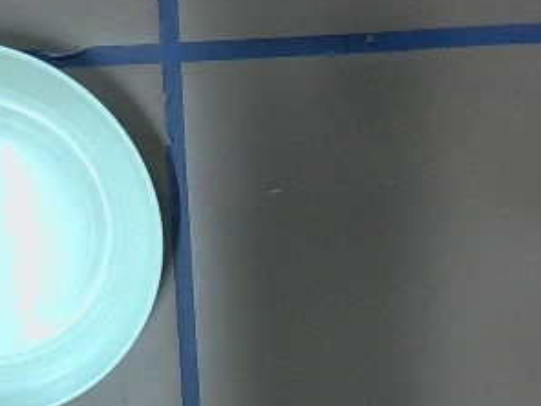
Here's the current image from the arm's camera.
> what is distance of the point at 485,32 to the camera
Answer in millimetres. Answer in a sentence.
The z-distance from the camera to the point at 485,32 is 435 mm.
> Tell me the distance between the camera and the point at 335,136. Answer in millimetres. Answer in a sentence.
In this image, the depth of the point at 335,136 is roughly 443 mm.
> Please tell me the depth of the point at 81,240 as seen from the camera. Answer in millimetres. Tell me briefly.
The depth of the point at 81,240 is 443 mm.
